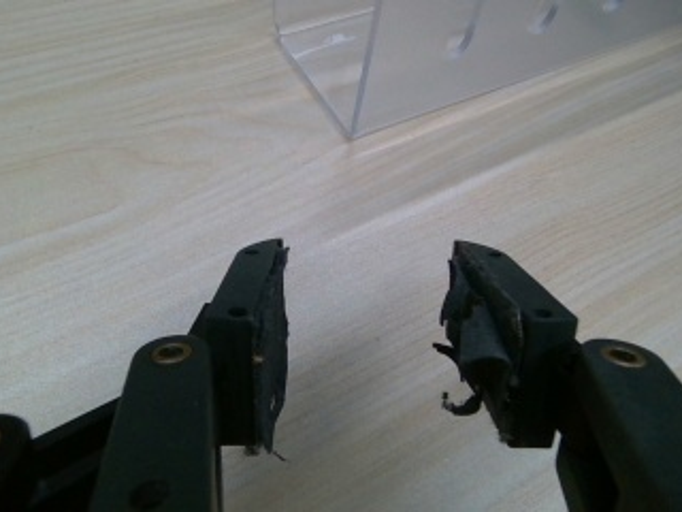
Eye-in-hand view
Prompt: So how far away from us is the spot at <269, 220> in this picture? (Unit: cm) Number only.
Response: 15.4

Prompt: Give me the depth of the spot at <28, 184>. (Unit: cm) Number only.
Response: 14.9

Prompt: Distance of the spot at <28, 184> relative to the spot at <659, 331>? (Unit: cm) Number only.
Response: 21.2

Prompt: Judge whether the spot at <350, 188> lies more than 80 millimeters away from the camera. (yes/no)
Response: Yes

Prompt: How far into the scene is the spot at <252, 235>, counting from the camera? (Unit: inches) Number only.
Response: 5.9

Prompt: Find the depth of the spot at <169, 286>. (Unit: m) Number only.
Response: 0.138

